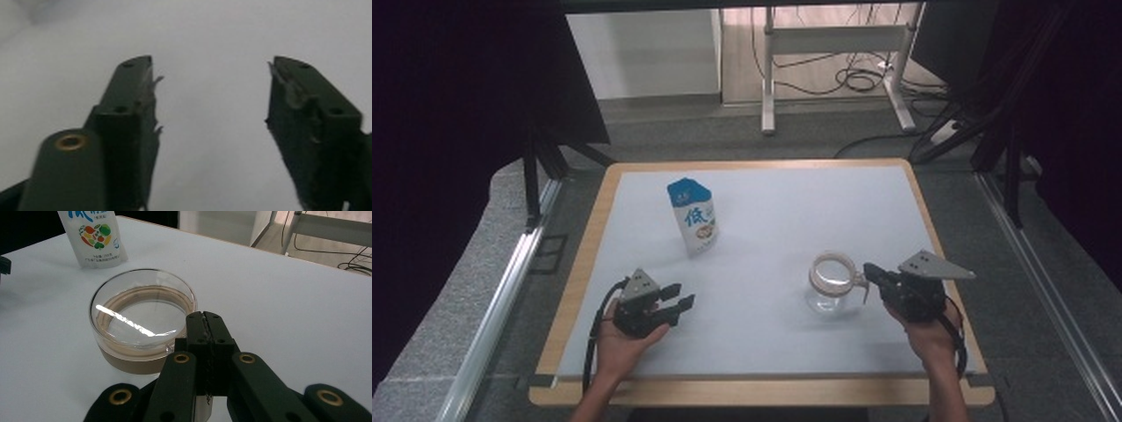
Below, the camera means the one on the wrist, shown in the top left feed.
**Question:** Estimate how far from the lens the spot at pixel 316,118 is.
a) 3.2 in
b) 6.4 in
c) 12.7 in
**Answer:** a

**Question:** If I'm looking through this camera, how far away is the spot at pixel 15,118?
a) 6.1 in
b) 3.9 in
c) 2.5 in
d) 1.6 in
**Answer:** a

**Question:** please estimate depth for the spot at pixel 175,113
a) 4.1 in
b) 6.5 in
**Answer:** b

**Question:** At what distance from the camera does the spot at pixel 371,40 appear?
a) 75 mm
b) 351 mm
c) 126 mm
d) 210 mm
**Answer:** d

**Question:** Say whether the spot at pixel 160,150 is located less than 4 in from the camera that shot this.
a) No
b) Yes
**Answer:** a

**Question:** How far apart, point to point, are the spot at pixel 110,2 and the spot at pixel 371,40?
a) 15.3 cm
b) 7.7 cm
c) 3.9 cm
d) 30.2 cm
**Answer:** a

